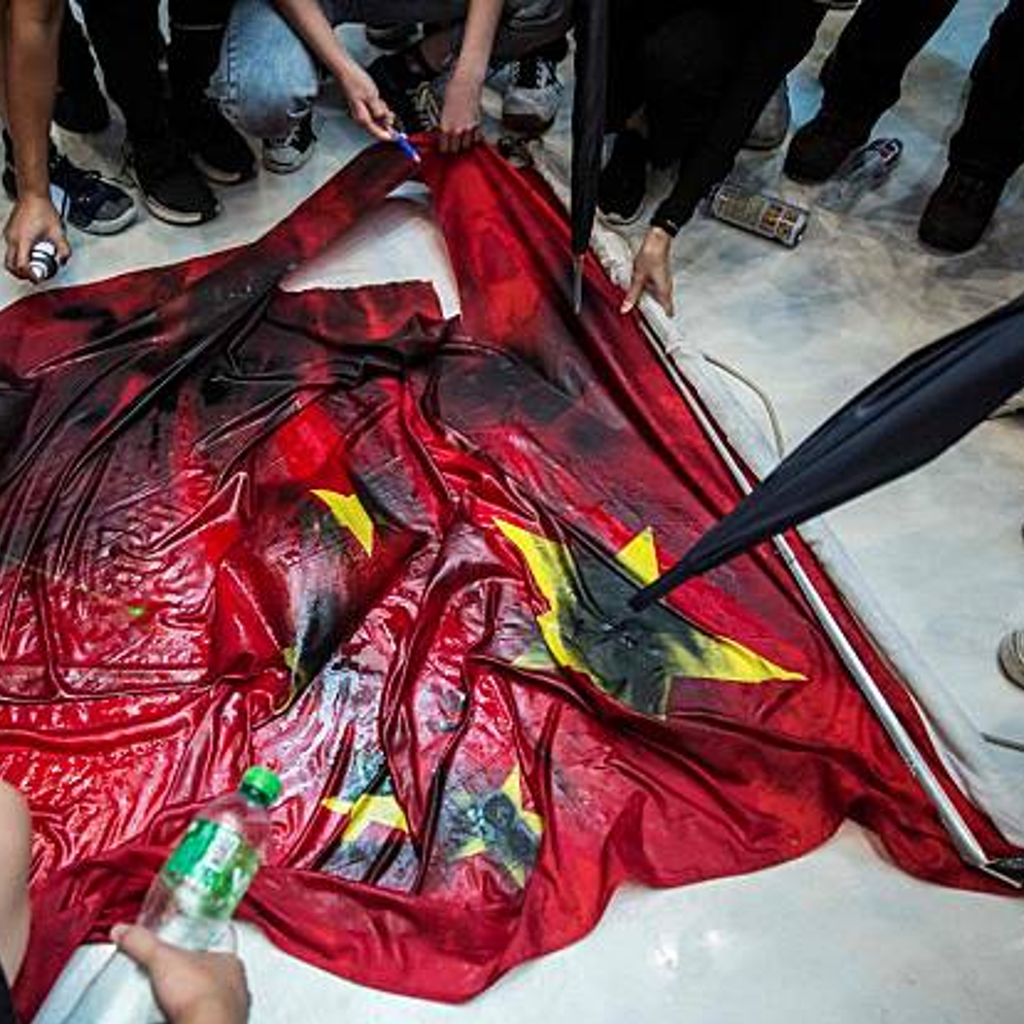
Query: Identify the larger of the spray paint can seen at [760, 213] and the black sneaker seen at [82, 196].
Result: the black sneaker
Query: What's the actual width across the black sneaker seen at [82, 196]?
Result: 0.11 m
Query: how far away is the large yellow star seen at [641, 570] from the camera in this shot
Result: 1.83 m
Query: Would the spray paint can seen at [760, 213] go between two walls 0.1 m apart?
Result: yes
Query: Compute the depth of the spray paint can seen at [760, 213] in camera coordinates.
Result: 2.43 m
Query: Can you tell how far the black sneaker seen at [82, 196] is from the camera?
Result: 2.42 m
